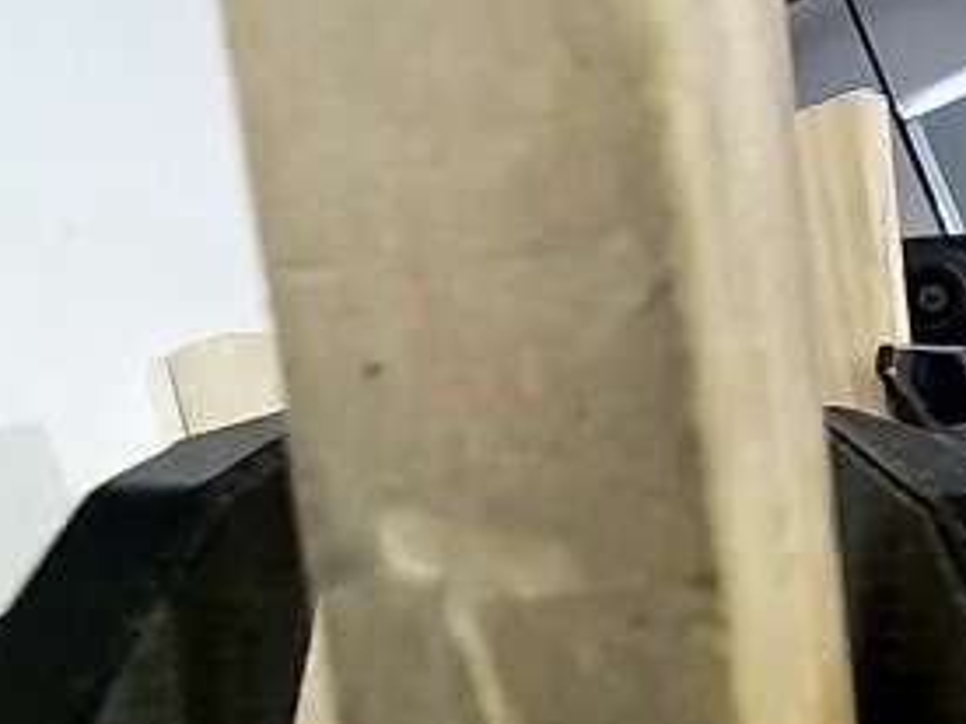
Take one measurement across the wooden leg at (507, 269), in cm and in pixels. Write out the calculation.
Actual size ≈ 2.9 cm
Endpoints: (274, 295), (796, 239)
Apparent size = √((796 - 274)² + (295 - 239)²) = 525 px
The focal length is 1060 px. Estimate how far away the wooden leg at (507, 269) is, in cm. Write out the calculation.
Depth = focal length · actual size / apparent size = 1060 · 2.9 / 525 = 5.9 cm
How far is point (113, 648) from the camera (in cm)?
5.9
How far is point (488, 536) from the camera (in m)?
0.057
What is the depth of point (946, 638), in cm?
6.3
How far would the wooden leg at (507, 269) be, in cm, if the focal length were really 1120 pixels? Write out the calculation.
Depth = focal length · actual size / apparent size = 1120 · 2.9 / 525 = 6.2 cm
